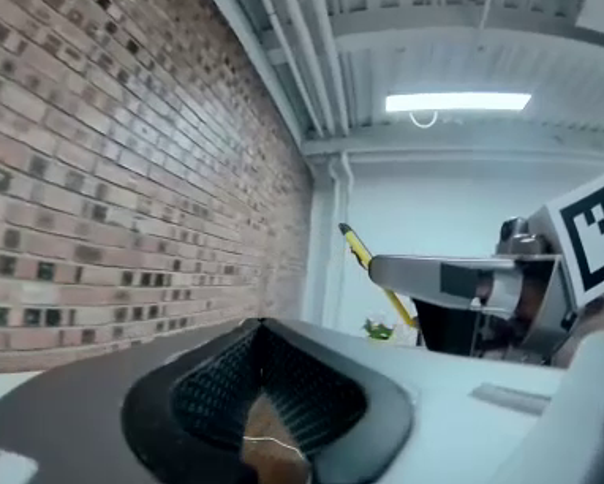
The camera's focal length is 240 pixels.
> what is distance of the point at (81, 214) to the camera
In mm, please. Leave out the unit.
464
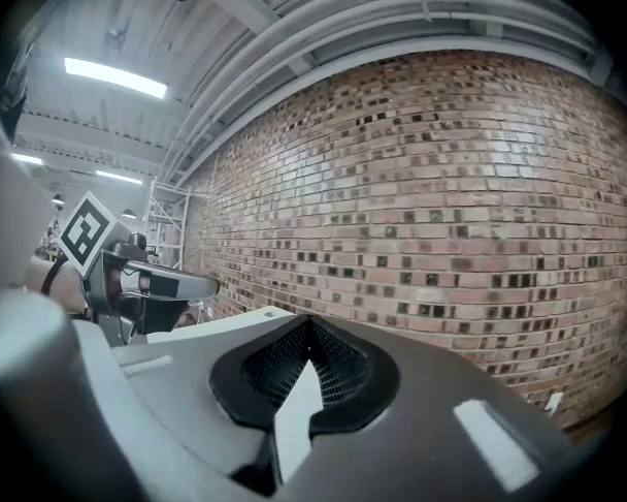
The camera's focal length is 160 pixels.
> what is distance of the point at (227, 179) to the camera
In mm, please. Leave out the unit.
1349
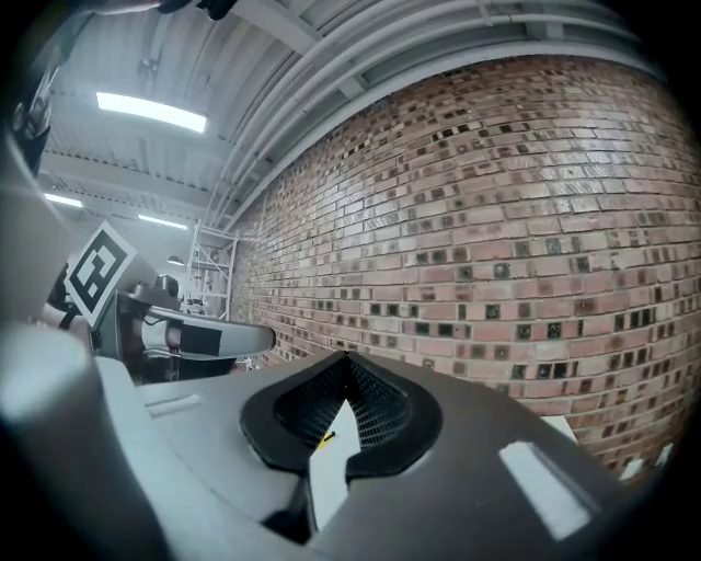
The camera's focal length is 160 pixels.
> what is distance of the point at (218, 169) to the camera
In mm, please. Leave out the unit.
1961
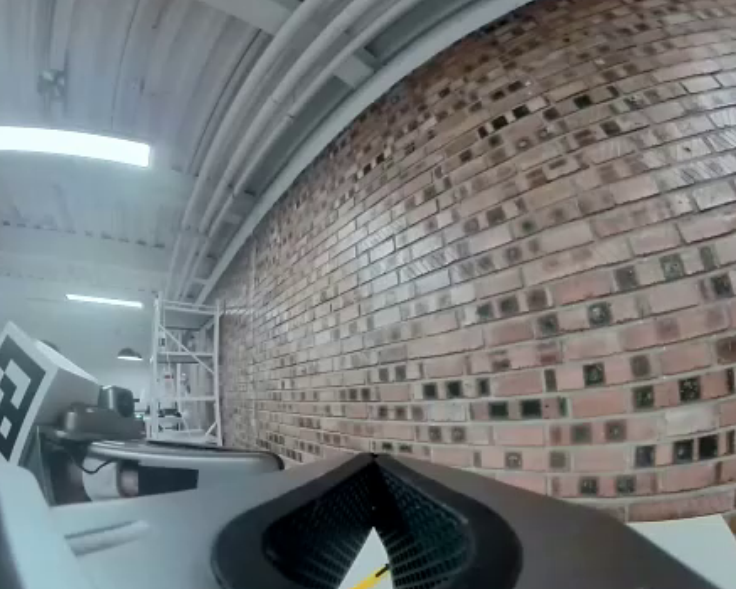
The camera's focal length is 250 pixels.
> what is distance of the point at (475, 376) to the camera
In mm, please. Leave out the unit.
574
